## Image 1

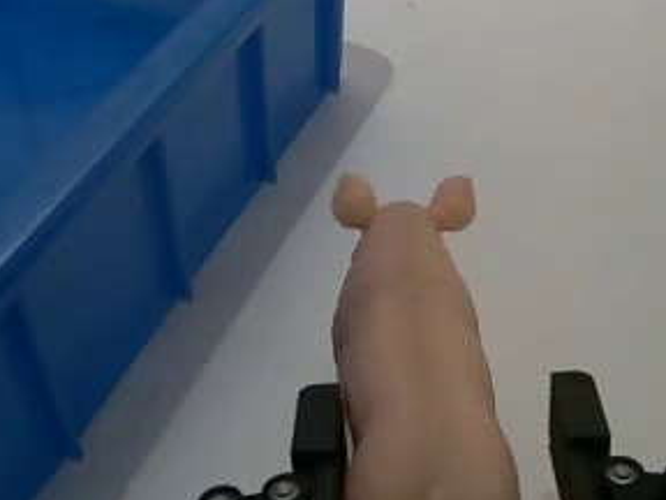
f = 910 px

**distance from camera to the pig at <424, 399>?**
Around 16.4 cm.

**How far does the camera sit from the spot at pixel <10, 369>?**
Roughly 17.3 cm.

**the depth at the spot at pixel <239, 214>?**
26.1 cm from the camera.

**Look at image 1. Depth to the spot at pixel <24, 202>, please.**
Close to 16.2 cm.

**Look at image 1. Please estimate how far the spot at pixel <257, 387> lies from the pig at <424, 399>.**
I'd say 6.9 cm.

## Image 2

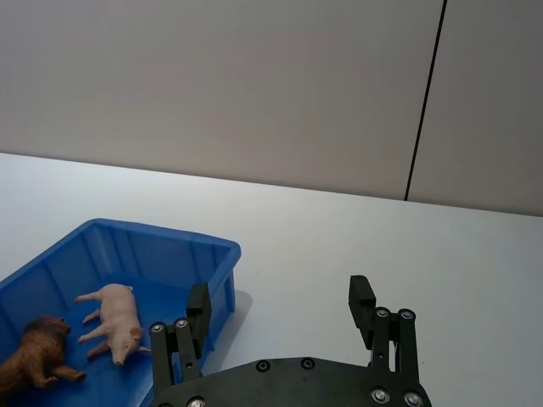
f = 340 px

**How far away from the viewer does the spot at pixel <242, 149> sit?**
About 57.4 cm.

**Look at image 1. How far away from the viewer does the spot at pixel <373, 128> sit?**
The spot at pixel <373, 128> sits about 29.0 cm away.

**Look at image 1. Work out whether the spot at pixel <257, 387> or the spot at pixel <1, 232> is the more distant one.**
I think the spot at pixel <257, 387>.

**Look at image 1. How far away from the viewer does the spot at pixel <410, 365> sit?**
Depth: 17.0 cm.

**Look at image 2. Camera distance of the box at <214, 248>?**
Around 32.5 cm.

